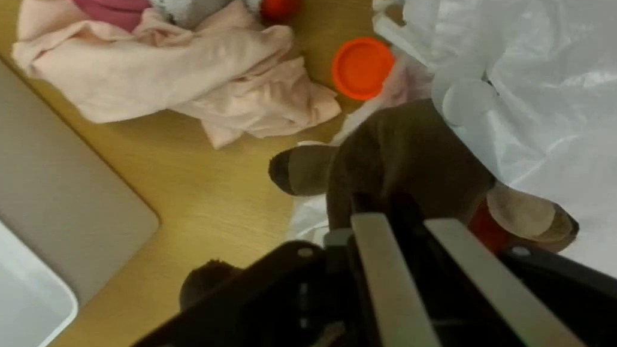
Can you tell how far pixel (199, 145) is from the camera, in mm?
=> 492 mm.
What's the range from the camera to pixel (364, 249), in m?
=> 0.117 m.
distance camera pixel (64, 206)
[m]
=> 0.440 m.
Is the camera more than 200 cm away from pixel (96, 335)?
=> No.
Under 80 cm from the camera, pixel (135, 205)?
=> Yes.
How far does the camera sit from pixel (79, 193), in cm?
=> 46.6 cm.
